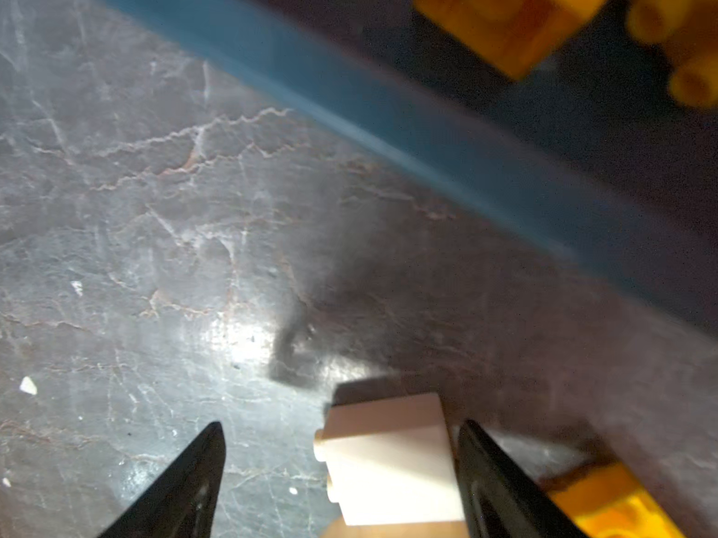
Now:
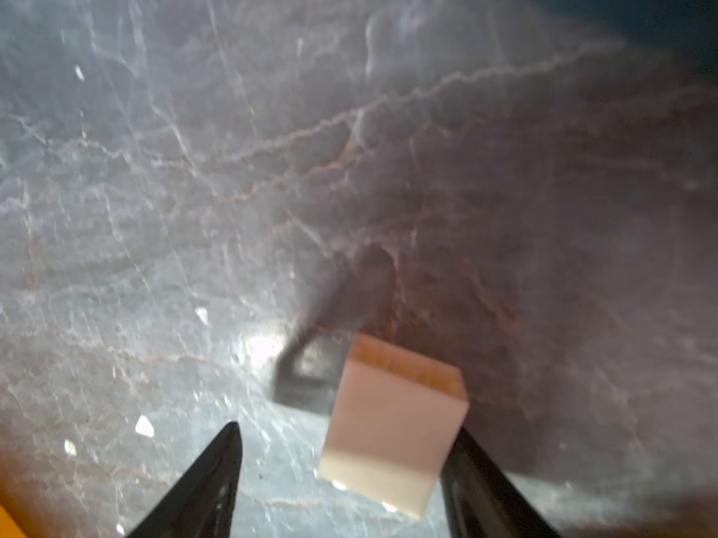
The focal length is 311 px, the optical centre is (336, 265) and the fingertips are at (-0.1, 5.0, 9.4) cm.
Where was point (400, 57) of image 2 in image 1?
[229, 89]
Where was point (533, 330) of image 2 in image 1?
[334, 319]
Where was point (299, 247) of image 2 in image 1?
[156, 235]
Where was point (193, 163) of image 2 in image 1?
[68, 153]
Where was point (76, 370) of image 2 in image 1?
out of view
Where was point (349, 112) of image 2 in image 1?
[192, 127]
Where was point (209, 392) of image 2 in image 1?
[84, 357]
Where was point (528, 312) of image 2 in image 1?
[329, 305]
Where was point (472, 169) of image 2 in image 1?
[285, 186]
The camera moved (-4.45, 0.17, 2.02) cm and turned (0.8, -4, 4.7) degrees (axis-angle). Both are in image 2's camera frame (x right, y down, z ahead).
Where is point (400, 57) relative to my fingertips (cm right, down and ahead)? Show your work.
In image 1: (229, 89)
Lens distortion: small
Without the rotation = (229, 89) rotated by (-0.8, 4, -4.7) degrees = (240, 107)
Disparity in x = 240 − 400 = -160 px
Pixels from centre = 240 − 336 = -96 px
Depth = (focal length × move right − pixels from centre × move ahead) ÷ disparity = (311 × (-4.45) − (-96) × 2.02) ÷ (-160) = (-1383.95 − (-193.92)) ÷ (-160) = -1190.03 ÷ (-160) = 7.4 cm
Right of the camera ≈ 1.5 cm
Down from the camera ≈ -4.7 cm
From the fingertips = (right, down, depth) − fingertips = (1.5, -4.7, 7.4) − (-0.1, 5.0, 9.4) = (1.6, -9.7, -2.0) cm
Is that point where the fingertips would close? no
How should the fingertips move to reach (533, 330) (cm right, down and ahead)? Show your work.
In image 1: (334, 319)
Lens distortion: small
Without the rotation = (334, 319) rotated by (-0.8, 4, -4.7) degrees = (360, 323)
Disparity in x = 360 − 533 = -173 px
Pixels from centre = 360 − 336 = 24 px
Depth = (focal length × move right − pixels from centre × move ahead) ÷ disparity = (311 × (-4.45) − 24 × 2.02) ÷ (-173) = (-1383.95 − 48.48) ÷ (-173) = -1432.43 ÷ (-173) = 8.3 cm
Right of the camera = (x − centre x) × depth ÷ focal length = (533 − 336) × 8.3 ÷ 311 = 5.3 cm
Down from the camera = (y − centre y) × depth ÷ focal length = (330 − 265) × 8.3 ÷ 311 = 1.7 cm
From the fingertips = (right, down, depth) − fingertips = (5.3, 1.7, 8.3) − (-0.1, 5.0, 9.4) = (5.4, -3.3, -1.1) cm
Is that point where the fingertips would close? no
